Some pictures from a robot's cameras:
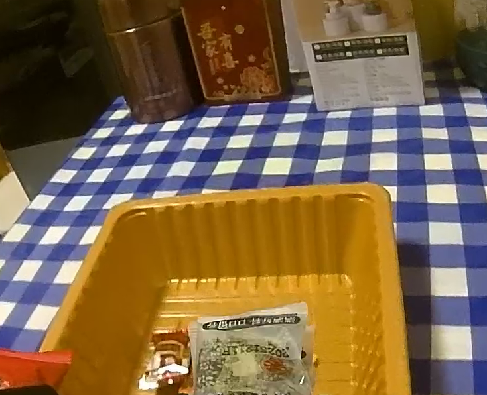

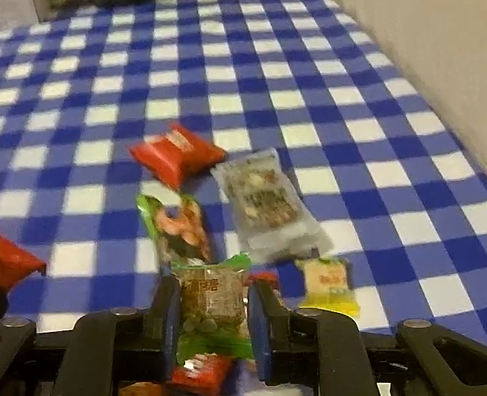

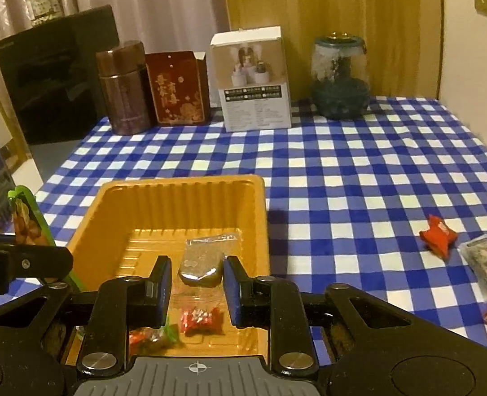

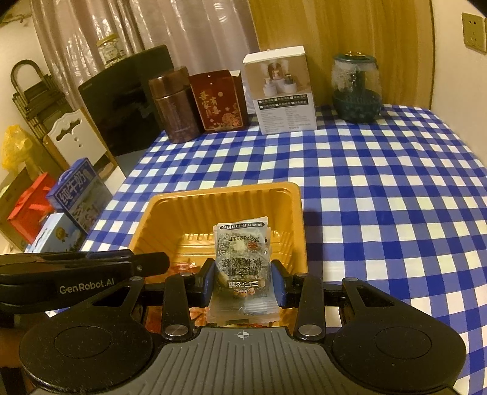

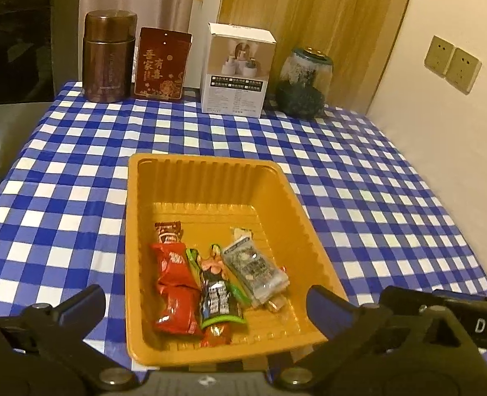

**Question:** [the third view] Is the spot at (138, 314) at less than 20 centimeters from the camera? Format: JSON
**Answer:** {"estimate": true}

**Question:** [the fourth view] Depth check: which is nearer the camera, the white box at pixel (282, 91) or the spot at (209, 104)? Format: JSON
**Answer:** {"estimate": "white box at pixel (282, 91)"}

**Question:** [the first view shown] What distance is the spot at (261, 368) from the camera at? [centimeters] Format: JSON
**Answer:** {"estimate_cm": 13.9}

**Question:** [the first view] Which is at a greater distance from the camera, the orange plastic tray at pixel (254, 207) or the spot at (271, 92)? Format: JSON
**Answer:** {"estimate": "spot at (271, 92)"}

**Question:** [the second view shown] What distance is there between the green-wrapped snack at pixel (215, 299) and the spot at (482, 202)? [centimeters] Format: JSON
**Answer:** {"estimate_cm": 26.2}

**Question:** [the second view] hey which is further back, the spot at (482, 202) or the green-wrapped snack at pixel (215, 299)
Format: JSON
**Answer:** {"estimate": "spot at (482, 202)"}

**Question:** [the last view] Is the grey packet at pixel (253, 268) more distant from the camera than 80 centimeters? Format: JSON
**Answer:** {"estimate": false}

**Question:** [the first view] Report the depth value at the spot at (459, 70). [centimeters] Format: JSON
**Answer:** {"estimate_cm": 62.8}

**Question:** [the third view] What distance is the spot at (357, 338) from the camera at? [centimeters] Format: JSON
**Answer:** {"estimate_cm": 6.7}

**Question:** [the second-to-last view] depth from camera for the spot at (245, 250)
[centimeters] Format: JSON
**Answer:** {"estimate_cm": 14.4}

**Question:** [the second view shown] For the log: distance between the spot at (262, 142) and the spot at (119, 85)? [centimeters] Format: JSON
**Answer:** {"estimate_cm": 16.2}

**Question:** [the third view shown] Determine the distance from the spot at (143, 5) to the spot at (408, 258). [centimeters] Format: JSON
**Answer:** {"estimate_cm": 154.4}

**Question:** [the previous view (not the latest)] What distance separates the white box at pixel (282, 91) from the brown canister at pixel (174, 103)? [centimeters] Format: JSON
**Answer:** {"estimate_cm": 26.7}

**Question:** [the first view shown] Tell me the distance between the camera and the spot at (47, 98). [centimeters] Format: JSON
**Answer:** {"estimate_cm": 91.1}

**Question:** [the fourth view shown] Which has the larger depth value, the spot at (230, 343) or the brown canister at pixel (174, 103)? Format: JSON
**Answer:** {"estimate": "brown canister at pixel (174, 103)"}

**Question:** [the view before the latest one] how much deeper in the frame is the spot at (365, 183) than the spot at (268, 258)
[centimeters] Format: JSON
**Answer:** {"estimate_cm": 19.5}

